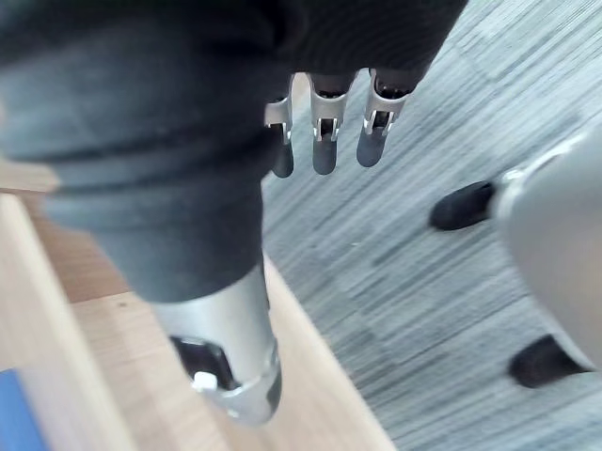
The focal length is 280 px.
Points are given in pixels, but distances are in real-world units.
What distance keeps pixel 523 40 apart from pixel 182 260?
0.692m

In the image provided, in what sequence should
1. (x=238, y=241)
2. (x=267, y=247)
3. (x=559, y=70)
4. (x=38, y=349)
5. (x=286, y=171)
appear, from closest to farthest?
1. (x=238, y=241)
2. (x=286, y=171)
3. (x=38, y=349)
4. (x=559, y=70)
5. (x=267, y=247)

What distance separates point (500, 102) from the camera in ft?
1.651

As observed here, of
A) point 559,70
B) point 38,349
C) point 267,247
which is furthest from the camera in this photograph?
point 267,247

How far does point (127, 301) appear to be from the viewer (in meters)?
0.768

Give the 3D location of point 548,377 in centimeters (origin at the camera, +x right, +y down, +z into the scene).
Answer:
(42.5, 23.4, 46.4)

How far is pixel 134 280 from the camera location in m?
0.066

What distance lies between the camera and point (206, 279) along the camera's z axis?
64mm

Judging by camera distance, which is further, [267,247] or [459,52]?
[267,247]

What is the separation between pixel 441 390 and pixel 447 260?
256 millimetres

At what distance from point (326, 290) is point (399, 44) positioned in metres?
0.613

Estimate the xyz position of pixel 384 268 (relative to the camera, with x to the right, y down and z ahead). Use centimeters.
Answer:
(19.3, 6.7, 59.8)

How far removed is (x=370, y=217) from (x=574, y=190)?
0.459 meters

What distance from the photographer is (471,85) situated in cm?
52.1

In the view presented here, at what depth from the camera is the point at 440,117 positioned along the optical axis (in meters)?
0.544

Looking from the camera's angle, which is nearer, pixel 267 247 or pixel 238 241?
pixel 238 241

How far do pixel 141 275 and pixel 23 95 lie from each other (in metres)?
0.037

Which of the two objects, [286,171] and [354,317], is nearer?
[286,171]

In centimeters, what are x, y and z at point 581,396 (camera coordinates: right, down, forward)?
(48.6, 26.9, 46.2)

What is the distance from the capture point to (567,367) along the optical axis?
447mm

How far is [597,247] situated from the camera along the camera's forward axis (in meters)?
0.150

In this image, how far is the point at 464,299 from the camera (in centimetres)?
53.7

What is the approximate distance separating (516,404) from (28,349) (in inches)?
29.71
